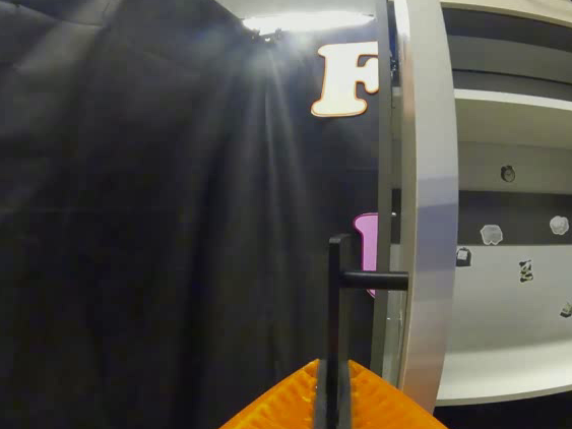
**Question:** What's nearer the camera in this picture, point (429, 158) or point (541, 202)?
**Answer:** point (429, 158)

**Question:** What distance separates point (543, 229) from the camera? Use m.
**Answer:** around 0.484 meters

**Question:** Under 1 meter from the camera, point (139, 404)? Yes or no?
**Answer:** yes

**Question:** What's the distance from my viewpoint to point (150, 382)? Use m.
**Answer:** around 0.554 meters

